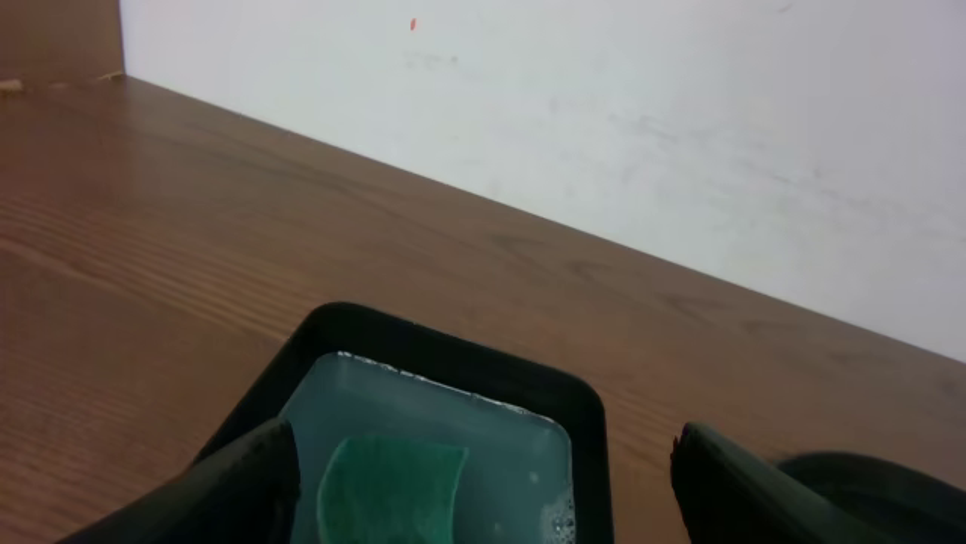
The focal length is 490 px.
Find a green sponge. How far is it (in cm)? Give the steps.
Location: (387, 490)
Edge pixels: (319, 489), (455, 489)
Apparent size = 455 - 319 = 136 px
True size ≈ 6.3 cm
Distance from the camera = focal length * true size / apparent size = 490 * 6.3 / 136 = 22.7 cm
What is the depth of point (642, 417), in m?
0.366
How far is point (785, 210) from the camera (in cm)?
56.5
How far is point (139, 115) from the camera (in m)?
0.545
